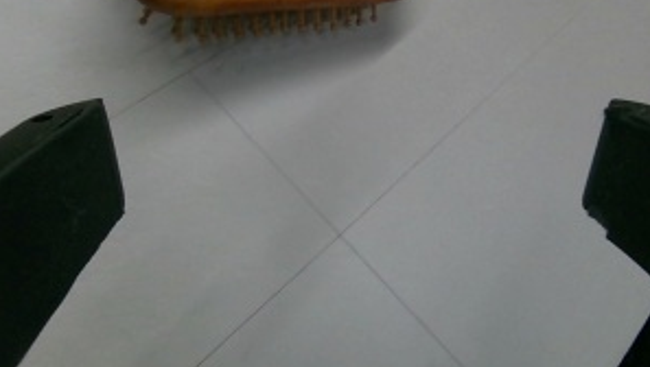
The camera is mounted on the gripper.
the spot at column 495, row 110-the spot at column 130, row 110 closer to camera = the spot at column 130, row 110
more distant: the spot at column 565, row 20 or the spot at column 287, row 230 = the spot at column 565, row 20
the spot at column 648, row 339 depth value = 0.190 m
